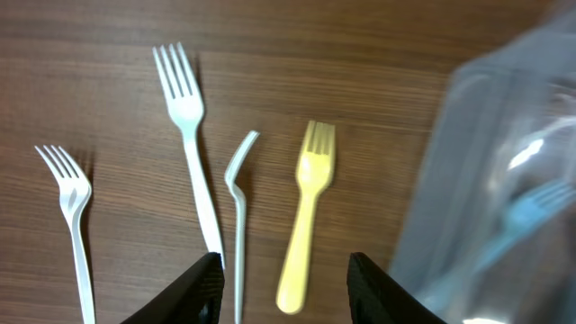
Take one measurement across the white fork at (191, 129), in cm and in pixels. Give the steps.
Actual span ≈ 16.9 cm
Edges: (169, 45), (223, 252)
Apparent span = √((223 - 169)² + (252 - 45)²) = 214 px
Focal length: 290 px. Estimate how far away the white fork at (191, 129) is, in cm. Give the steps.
Distance from the camera = focal length · actual span / apparent span = 290 · 16.9 / 214 = 22.9 cm
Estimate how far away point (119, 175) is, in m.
0.237
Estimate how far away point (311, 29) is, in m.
0.217
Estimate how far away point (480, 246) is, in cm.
23.6
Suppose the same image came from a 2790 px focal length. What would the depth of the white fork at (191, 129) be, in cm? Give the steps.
Distance from the camera = focal length · actual span / apparent span = 2790 · 16.9 / 214 = 220.3 cm
